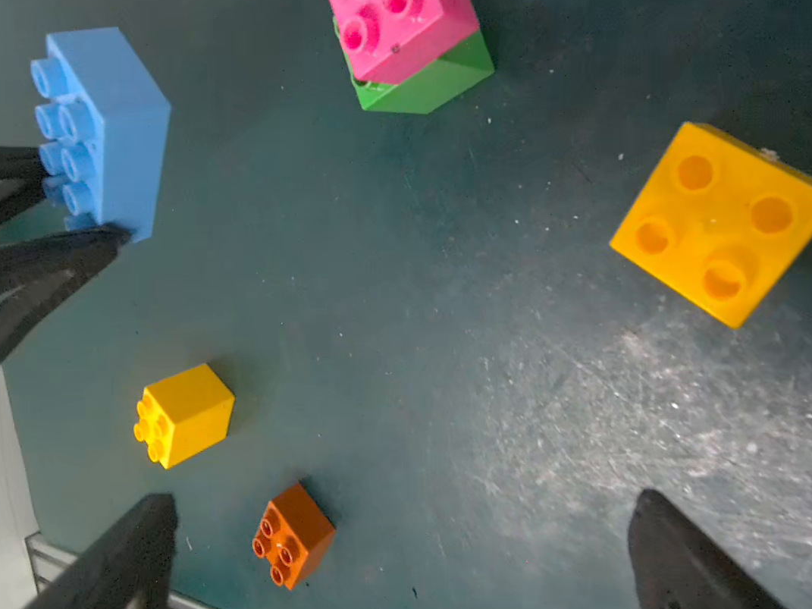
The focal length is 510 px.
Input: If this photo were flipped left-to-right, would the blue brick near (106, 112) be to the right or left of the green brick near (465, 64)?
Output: right
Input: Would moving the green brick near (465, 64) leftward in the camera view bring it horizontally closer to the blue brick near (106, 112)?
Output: yes
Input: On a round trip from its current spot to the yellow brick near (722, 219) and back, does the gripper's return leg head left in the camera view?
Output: yes
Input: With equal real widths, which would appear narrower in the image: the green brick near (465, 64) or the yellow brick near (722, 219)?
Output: the green brick
